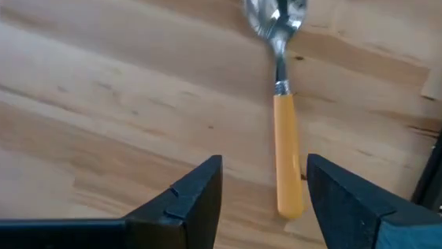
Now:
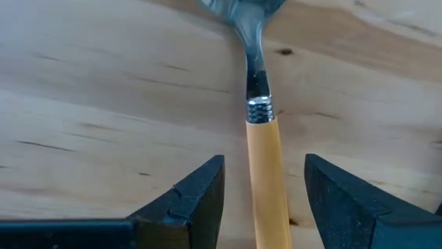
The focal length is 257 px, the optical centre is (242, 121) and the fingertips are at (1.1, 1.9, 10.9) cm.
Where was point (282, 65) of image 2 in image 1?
[297, 66]
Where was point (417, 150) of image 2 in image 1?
[394, 130]
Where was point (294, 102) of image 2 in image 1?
[304, 88]
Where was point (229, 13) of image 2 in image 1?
[267, 33]
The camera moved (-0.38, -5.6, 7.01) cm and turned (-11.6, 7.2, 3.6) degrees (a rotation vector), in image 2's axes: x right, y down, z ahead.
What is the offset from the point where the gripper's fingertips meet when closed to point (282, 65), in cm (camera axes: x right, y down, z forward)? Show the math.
In image 1: (297, 66)
Lens distortion: small
Corrected for the turn = (297, 66) rotated by (11.6, -7.2, -3.6) degrees = (261, 7)
Parallax in y = 7 − 65 = -58 px
Pixels from centre = 7 − 121 = -114 px
Depth = (focal length × move down − pixels from centre × move ahead) / parallax = (257 × (-5.6) − (-114) × 7.01) / (-58) = (-1439.2 − (-799.14)) / (-58) = -640.06 / (-58) = 11.0 cm
Right of the camera = (x − centre x) × depth / focal length = (282 − 242) × 11.0 / 257 = 1.7 cm
Down from the camera = (y − centre y) × depth / focal length = (65 − 121) × 11.0 / 257 = -2.4 cm
Offset = (right, down, depth) − fingertips = (1.7, -2.4, 11.0) − (1.1, 1.9, 10.9) = (0.6, -4.3, 0.1) cm
Between the fingers? no
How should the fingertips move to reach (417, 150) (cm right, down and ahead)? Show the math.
In image 1: (394, 130)
Lens distortion: small
Corrected for the turn = (394, 130) rotated by (11.6, -7.2, -3.6) degrees = (354, 70)
Parallax in y = 70 − 150 = -80 px
Pixels from centre = 70 − 121 = -51 px
Depth = (focal length × move down − pixels from centre × move ahead) / parallax = (257 × (-5.6) − (-51) × 7.01) / (-80) = (-1439.2 − (-357.51)) / (-80) = -1081.69 / (-80) = 13.5 cm
Right of the camera = (x − centre x) × depth / focal length = (417 − 242) × 13.5 / 257 = 9.2 cm
Down from the camera = (y − centre y) × depth / focal length = (150 − 121) × 13.5 / 257 = 1.5 cm
Offset = (right, down, depth) − fingertips = (9.2, 1.5, 13.5) − (1.1, 1.9, 10.9) = (8.1, -0.4, 2.6) cm
Between the fingers? no
